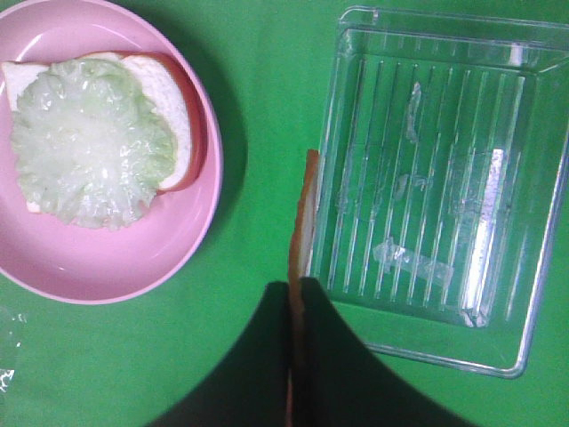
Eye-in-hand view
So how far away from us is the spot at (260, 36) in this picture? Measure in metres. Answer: Somewhere near 0.303 metres.
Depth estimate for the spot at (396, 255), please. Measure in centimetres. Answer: It's 30.8 centimetres away.
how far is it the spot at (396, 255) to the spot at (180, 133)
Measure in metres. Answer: The distance is about 0.169 metres.
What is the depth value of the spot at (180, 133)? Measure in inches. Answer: Maybe 11.6 inches.
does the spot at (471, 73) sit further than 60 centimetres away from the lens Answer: no
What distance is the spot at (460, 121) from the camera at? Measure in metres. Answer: Approximately 0.292 metres.
